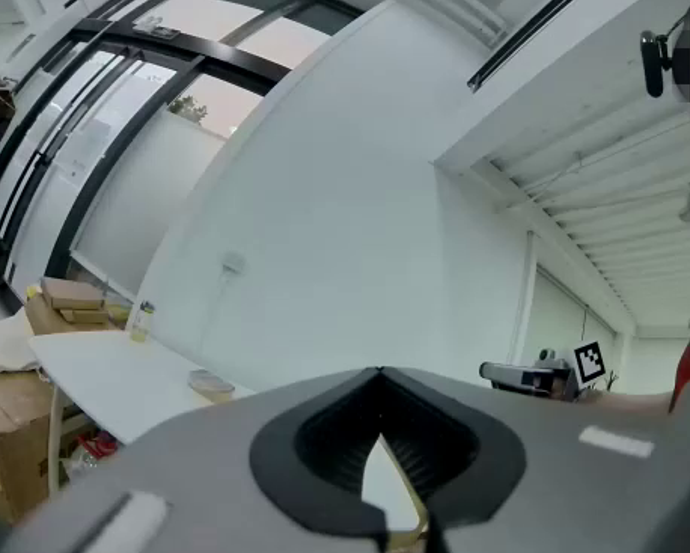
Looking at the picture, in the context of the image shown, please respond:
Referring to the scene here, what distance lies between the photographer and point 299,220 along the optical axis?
1127 mm

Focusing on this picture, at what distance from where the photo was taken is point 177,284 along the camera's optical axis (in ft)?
3.201

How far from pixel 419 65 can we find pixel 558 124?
1.295 metres

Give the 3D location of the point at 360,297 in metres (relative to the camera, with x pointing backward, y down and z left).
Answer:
(-1.154, 0.108, -0.079)

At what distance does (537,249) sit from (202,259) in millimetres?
2347

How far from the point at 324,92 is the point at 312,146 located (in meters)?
0.458

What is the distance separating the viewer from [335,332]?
1.110 meters

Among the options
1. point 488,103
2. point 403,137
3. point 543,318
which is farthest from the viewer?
point 543,318

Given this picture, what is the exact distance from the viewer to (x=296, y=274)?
1.101 meters

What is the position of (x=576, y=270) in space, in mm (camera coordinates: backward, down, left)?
(-1550, -22, -2250)

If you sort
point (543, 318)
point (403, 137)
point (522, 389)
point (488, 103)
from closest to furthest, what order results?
point (522, 389) < point (488, 103) < point (403, 137) < point (543, 318)

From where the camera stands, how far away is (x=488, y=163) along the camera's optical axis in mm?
1334

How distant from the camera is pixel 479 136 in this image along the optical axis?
40.53 inches

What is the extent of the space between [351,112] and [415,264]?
105.1 cm

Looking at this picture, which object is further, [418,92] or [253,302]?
[418,92]

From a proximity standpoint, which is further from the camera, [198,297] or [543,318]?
[543,318]

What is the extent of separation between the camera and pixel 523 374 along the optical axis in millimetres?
231

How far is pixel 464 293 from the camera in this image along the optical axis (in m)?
1.300

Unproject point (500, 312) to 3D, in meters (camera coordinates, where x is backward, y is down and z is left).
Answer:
(-1.363, 0.274, -1.084)

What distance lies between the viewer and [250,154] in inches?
43.28

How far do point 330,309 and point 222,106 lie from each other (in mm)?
1751

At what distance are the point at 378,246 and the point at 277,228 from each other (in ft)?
1.727

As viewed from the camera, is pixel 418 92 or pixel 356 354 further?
pixel 418 92
